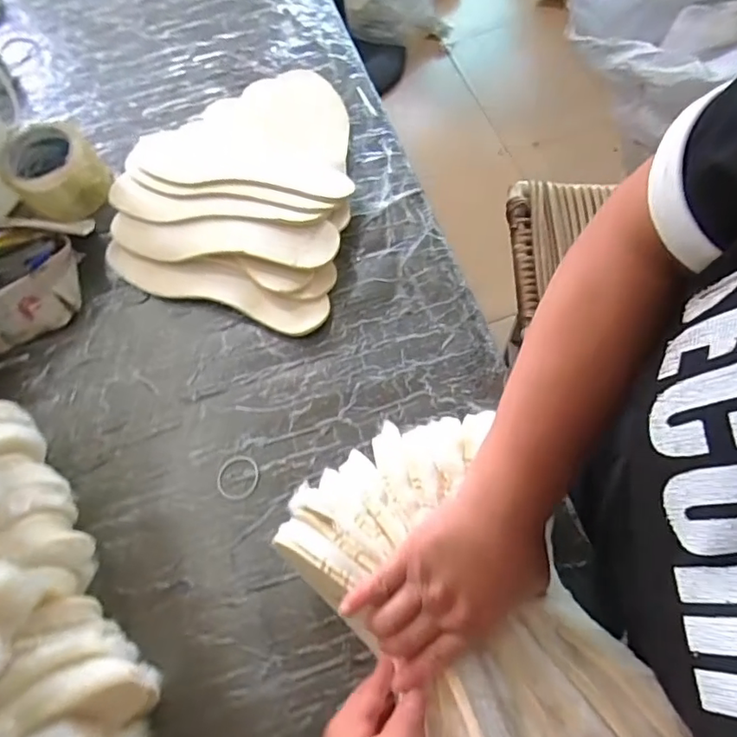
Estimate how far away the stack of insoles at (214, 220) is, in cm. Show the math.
Opposite edges: (291, 70), (291, 336)
Actual size ~ 31.7 cm
Size in pixels = 336 - 70 = 266 px
Focal length ~ 560 px
Distance = focal length * actual size / size in pixels = 560 * 31.7 / 266 = 66.7 cm
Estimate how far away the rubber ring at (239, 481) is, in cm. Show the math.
Opposite edges: (237, 455), (237, 501)
Actual size ~ 4.6 cm
Size in pixels = 501 - 455 = 46 px
Distance = focal length * actual size / size in pixels = 560 * 4.6 / 46 = 56.0 cm
